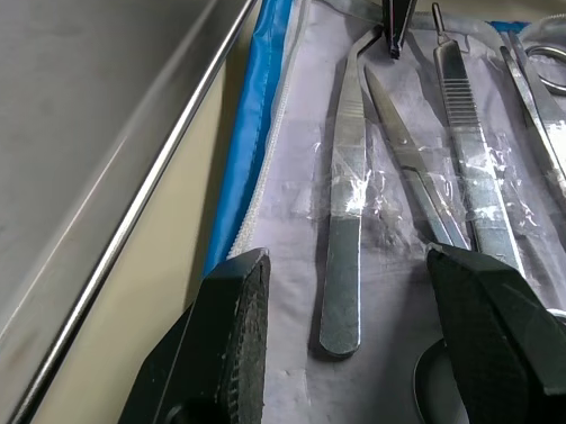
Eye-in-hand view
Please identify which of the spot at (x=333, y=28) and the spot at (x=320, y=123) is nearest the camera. the spot at (x=320, y=123)
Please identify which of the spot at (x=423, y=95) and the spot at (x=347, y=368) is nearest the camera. the spot at (x=347, y=368)
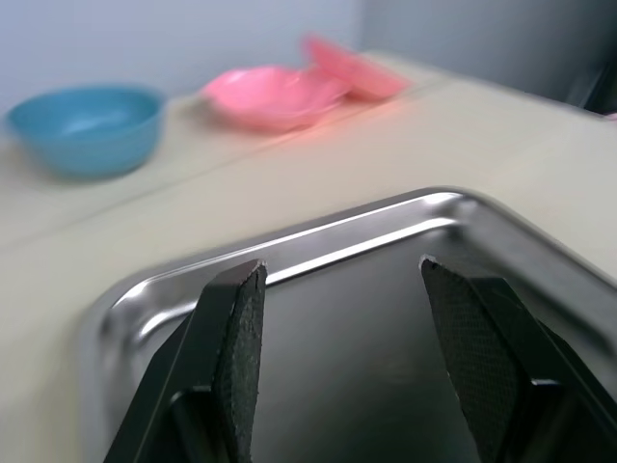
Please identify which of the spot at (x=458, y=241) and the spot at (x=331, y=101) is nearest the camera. the spot at (x=458, y=241)
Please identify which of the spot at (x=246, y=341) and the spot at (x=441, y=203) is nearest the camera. the spot at (x=246, y=341)
